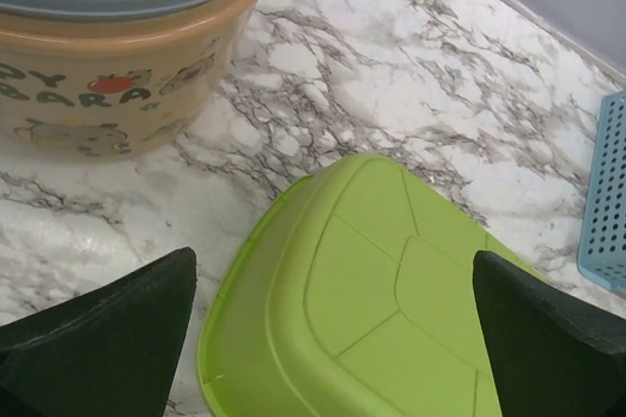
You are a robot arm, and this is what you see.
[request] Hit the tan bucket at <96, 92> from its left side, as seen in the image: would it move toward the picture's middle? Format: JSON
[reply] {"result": "yes"}
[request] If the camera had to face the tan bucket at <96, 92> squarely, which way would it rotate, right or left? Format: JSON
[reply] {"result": "left"}
